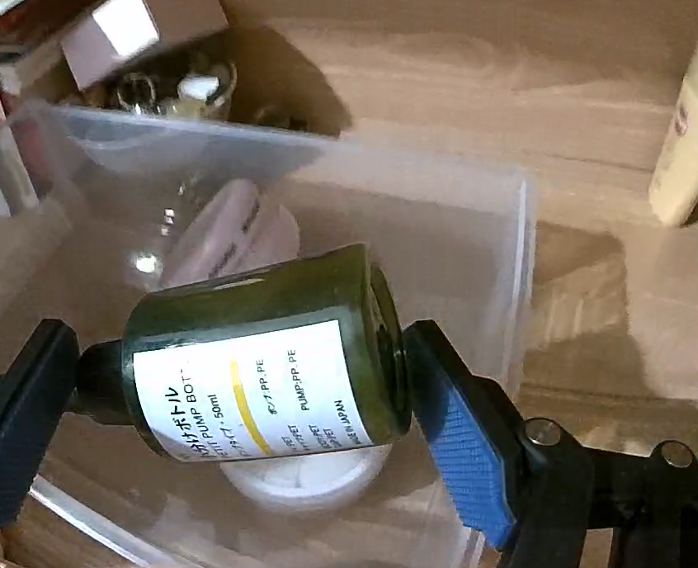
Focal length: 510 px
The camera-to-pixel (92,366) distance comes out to 10cm.
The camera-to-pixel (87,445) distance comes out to 19cm.
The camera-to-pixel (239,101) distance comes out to 32cm.
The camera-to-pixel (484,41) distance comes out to 25cm.
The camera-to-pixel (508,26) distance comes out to 24cm.
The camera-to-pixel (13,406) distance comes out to 7cm.
